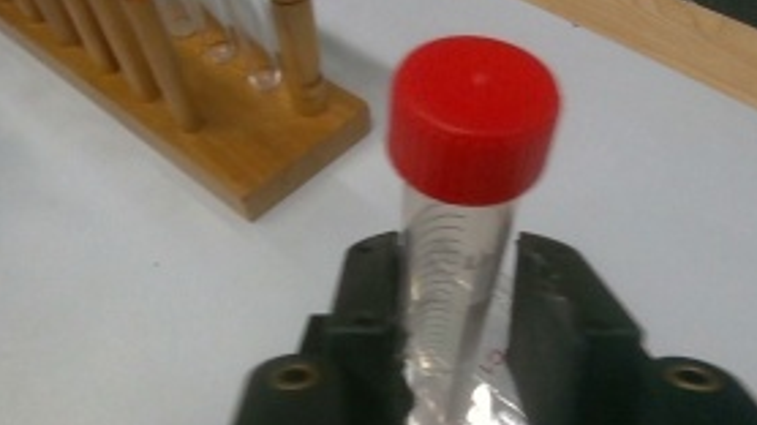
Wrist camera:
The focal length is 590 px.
Which way, right or left, should the robot turn its wrist to bring the wooden rack seen at (249, 137) to the middle of the picture?
Answer: left
After turning this image 90 degrees to the right, is the wooden rack seen at (249, 137) in the top or bottom half?
Answer: top
